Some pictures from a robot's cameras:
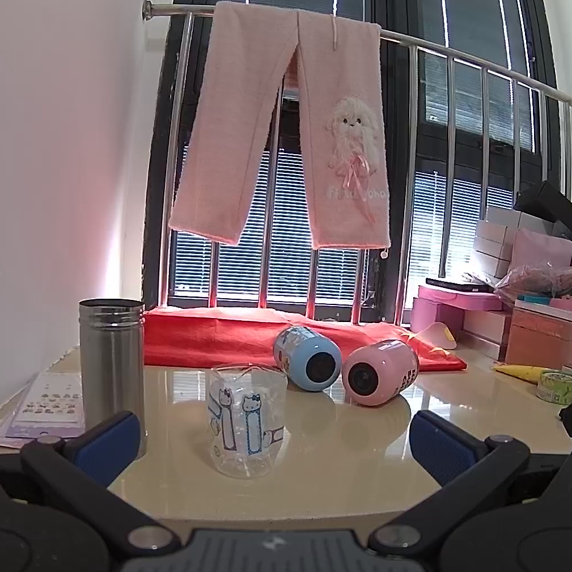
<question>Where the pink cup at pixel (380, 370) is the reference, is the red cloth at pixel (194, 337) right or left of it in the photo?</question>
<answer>Left.</answer>
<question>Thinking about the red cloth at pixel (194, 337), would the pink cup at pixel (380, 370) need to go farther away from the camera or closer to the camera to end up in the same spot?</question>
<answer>Farther.</answer>
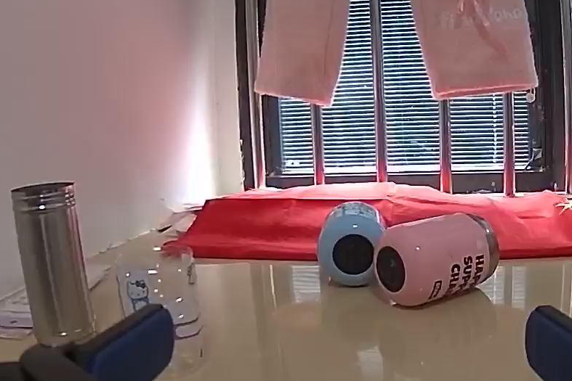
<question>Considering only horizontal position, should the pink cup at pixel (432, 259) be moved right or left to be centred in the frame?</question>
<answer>Left.</answer>
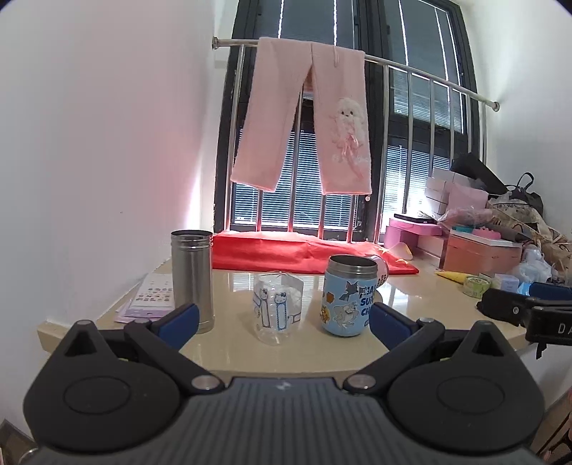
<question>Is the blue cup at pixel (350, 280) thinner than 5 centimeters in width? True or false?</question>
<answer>False.</answer>
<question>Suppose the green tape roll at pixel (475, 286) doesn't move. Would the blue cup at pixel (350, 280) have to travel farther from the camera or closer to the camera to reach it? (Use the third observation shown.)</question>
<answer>Farther.</answer>
